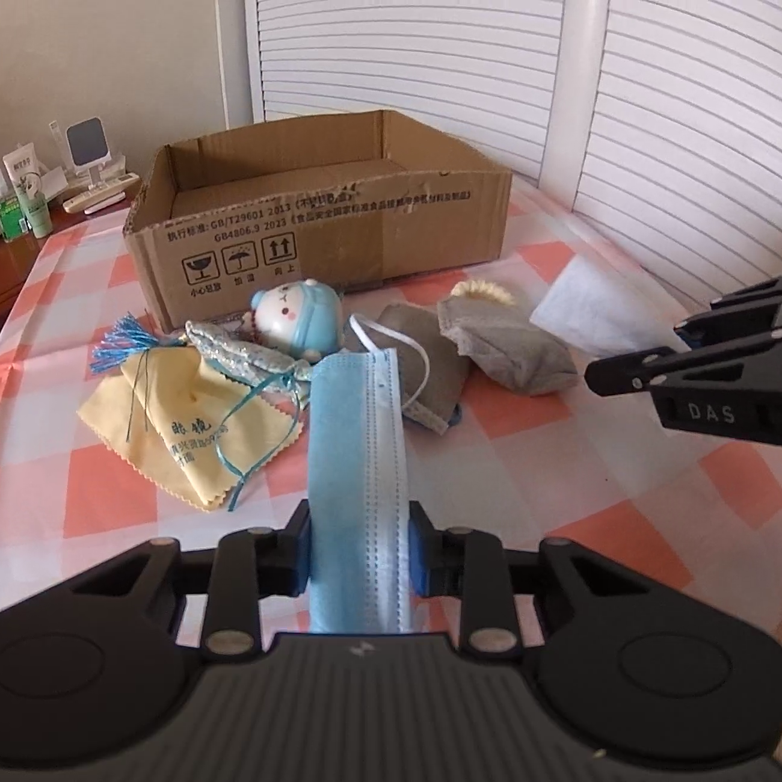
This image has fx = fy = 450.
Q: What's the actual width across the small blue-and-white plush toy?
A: 4.6 centimetres
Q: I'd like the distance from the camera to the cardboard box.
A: 24.9 centimetres
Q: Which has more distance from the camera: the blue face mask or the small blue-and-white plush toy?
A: the small blue-and-white plush toy
